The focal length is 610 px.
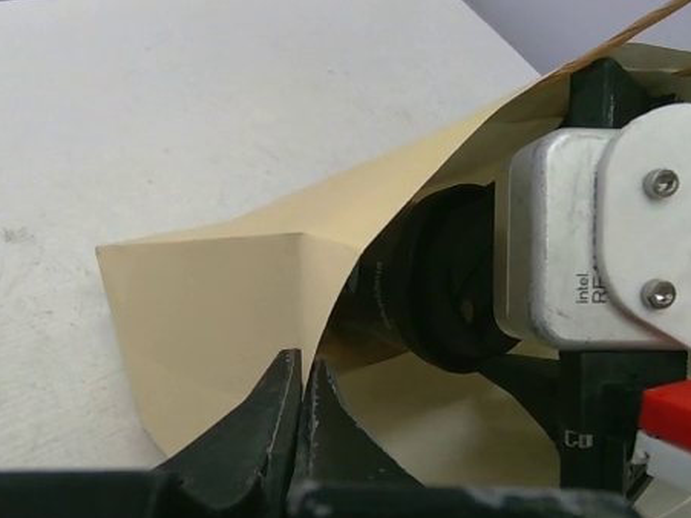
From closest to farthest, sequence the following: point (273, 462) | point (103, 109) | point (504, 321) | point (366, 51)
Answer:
1. point (273, 462)
2. point (504, 321)
3. point (103, 109)
4. point (366, 51)

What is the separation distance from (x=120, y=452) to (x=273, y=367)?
0.26 m

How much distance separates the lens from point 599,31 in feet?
2.47

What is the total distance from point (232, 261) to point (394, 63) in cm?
53.3

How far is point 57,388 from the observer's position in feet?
1.16

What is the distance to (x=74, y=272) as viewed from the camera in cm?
40.4

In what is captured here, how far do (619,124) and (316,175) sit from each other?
37.8 centimetres

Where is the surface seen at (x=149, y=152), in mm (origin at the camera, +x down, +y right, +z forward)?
(-86, -159, 489)

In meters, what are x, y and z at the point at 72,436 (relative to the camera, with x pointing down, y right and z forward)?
(0.103, -0.160, 0.340)

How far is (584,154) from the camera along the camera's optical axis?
0.11m

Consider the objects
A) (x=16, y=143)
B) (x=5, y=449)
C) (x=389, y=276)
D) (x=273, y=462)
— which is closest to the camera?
(x=273, y=462)

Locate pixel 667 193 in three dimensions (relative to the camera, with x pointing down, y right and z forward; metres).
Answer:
(-0.011, 0.057, 0.109)

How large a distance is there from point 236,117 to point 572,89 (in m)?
0.41

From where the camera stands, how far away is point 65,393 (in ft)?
1.16

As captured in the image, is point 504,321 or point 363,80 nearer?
point 504,321

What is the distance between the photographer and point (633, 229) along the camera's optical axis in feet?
0.36

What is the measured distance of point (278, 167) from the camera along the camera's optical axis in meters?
0.52

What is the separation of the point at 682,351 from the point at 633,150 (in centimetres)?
3.9

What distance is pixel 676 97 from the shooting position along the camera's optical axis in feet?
0.64

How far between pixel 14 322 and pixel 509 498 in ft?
1.32

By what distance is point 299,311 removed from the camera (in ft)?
0.52

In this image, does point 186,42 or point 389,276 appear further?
point 186,42
